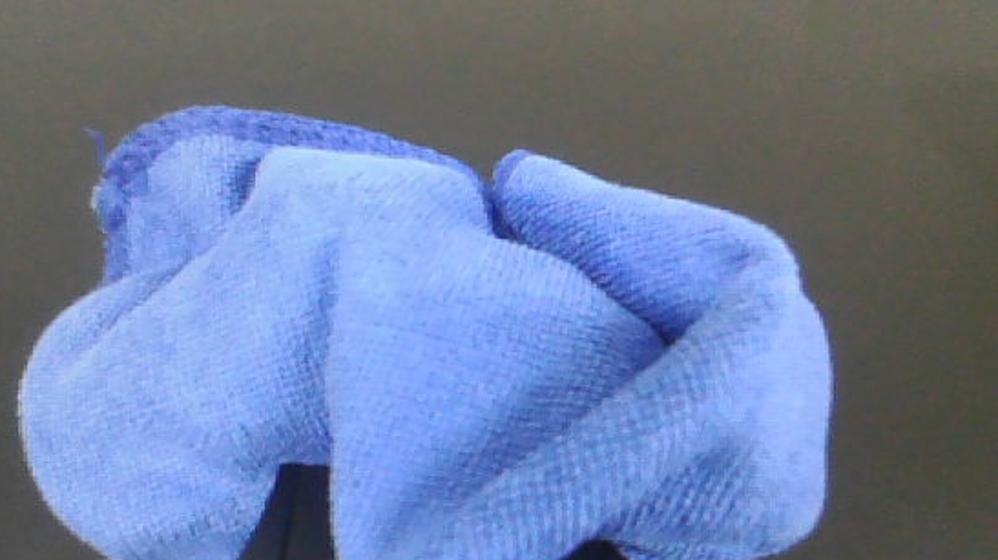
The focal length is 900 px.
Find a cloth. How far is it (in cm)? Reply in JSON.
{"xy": [546, 358], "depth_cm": 10.3}
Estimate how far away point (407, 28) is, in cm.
44.7
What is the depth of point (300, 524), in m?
0.097
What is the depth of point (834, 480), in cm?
34.4
